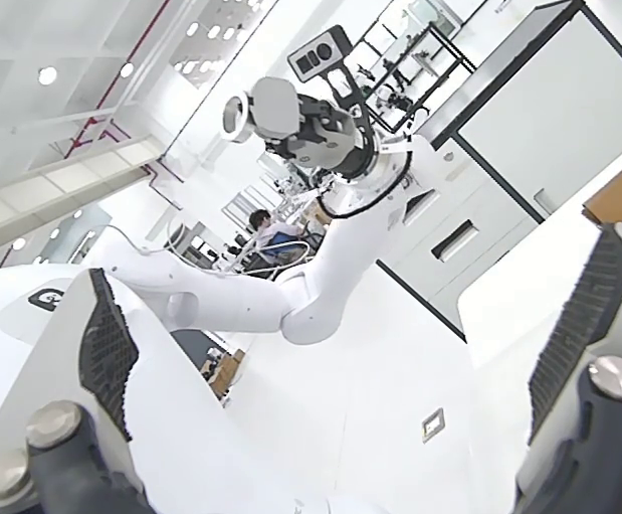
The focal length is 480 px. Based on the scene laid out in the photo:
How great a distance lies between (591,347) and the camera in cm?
7.5

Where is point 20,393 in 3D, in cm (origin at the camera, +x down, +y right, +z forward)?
(2.4, -5.2, 9.1)

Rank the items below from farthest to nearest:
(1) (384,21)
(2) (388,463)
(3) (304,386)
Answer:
(1) (384,21) → (3) (304,386) → (2) (388,463)

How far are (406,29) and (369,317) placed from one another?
3.57 meters

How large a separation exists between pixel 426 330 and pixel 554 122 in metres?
1.87

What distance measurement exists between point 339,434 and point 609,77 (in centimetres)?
237.0

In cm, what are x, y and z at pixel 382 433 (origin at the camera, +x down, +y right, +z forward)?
(86.4, 32.3, 234.9)

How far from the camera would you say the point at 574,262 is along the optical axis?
69.2 cm

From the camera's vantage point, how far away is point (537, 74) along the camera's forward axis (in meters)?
0.94

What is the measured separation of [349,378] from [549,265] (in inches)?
102.01

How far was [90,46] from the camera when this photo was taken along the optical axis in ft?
16.83

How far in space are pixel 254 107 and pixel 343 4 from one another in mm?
5752

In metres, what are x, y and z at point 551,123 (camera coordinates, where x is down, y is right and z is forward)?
(-0.285, 0.505, 0.978)

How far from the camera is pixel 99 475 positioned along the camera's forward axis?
71mm

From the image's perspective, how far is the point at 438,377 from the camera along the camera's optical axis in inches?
87.60

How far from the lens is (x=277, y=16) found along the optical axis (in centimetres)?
558.8

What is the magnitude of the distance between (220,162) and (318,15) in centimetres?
205.8

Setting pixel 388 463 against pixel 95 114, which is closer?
pixel 388 463

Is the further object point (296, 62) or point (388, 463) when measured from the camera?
point (388, 463)

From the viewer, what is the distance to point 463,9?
5.22 metres

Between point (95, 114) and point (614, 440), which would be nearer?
point (614, 440)

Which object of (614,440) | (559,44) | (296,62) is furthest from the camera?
(559,44)

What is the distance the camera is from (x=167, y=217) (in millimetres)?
5950
